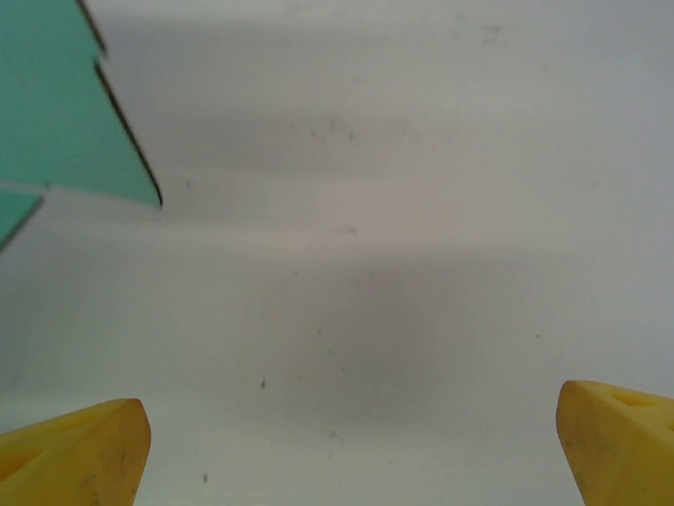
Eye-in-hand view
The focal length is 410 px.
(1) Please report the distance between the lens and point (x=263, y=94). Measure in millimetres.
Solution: 279 millimetres
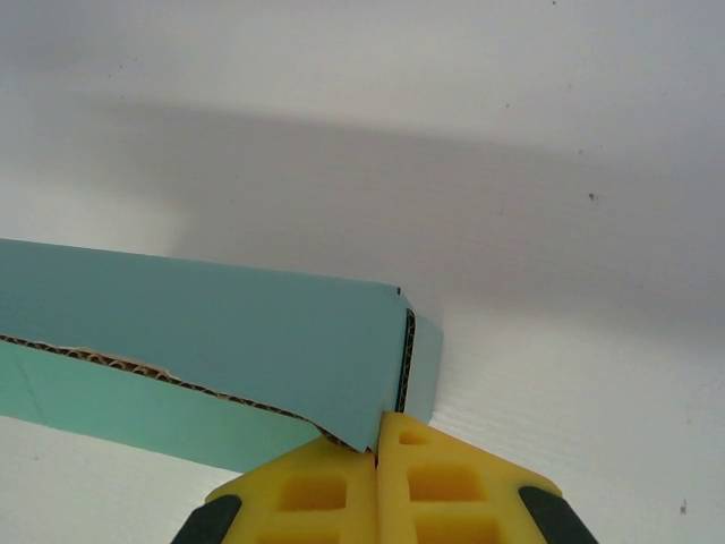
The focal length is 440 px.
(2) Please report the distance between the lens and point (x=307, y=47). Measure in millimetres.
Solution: 229 millimetres
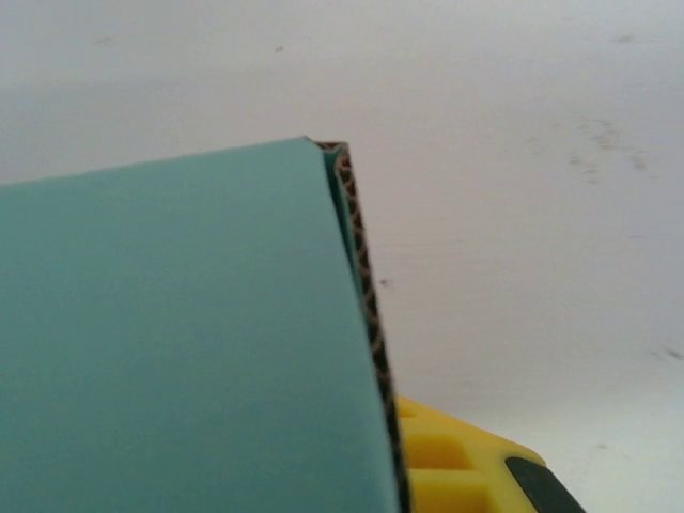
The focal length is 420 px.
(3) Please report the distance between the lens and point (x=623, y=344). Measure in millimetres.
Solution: 139 millimetres
